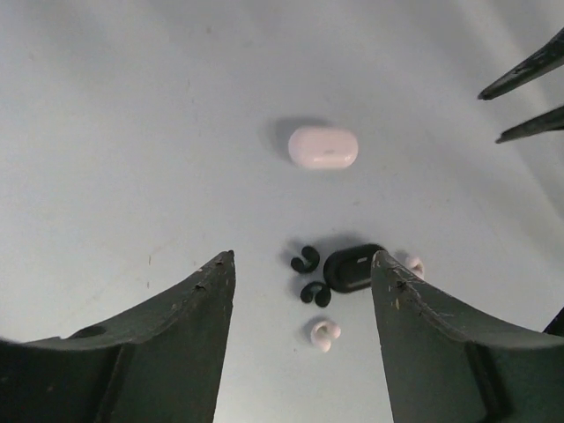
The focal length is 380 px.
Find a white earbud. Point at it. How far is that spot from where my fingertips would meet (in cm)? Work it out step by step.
Where the fingertips would meet: pixel (301, 260), depth ≈ 14.9 cm
White earbud: pixel (325, 332), depth ≈ 34.2 cm
Forward = object depth - fingertip depth = 34.2 - 14.9 = 19.3 cm
Right of the fingertips ≈ 1.9 cm
Down from the fingertips ≈ 9.0 cm
Straight-line distance = √(forward² + right² + down²) = √(19.3² + 1.9² + 9.0²) = 21.4 cm
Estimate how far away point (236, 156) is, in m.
0.341
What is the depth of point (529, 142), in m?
0.458
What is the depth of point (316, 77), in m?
0.378
